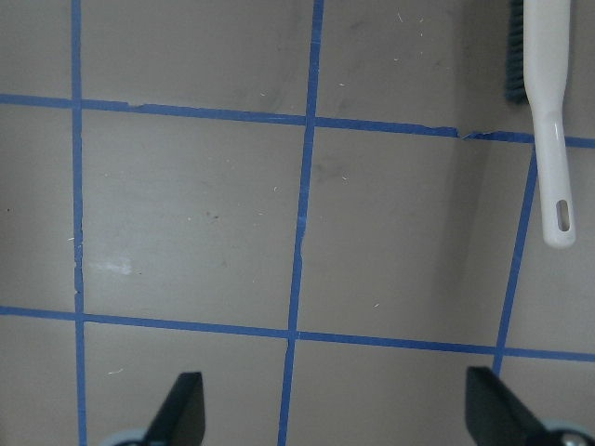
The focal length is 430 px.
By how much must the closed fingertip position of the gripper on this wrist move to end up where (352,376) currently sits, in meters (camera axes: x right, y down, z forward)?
(0.051, 0.120, 0.342)

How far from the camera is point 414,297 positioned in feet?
1.578

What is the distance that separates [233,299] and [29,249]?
0.235m

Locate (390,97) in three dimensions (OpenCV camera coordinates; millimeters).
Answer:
(93, -129, 438)

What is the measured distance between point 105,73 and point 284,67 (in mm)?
184

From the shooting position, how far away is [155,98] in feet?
1.458

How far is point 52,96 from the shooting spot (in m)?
0.447

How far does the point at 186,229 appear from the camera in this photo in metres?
0.471

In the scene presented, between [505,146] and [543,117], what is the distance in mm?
63

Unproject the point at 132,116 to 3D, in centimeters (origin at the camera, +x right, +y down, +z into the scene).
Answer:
(-17.3, -11.2, 44.9)

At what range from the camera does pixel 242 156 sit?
45.4cm

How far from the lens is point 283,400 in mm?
511

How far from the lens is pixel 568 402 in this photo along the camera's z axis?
503 mm

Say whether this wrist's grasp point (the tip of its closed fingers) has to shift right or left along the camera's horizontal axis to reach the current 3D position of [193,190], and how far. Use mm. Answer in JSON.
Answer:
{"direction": "left", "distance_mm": 125}

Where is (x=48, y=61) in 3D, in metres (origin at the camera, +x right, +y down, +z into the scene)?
(-0.256, -0.167, 0.440)

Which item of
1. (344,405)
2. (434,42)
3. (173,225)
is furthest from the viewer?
(344,405)

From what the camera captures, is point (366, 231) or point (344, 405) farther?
point (344, 405)

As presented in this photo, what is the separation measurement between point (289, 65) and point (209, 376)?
0.360 metres

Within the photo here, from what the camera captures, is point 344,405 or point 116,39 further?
point 344,405

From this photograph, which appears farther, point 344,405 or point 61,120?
point 344,405

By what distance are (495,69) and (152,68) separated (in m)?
0.346

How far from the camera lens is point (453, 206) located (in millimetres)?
459

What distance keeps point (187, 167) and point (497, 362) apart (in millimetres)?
412

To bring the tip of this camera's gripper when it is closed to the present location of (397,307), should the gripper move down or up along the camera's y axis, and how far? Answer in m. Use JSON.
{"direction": "down", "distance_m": 0.035}

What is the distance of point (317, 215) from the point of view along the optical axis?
0.465m

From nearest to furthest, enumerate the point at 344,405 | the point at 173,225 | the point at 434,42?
the point at 434,42
the point at 173,225
the point at 344,405

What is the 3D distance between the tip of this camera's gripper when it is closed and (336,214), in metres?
0.313
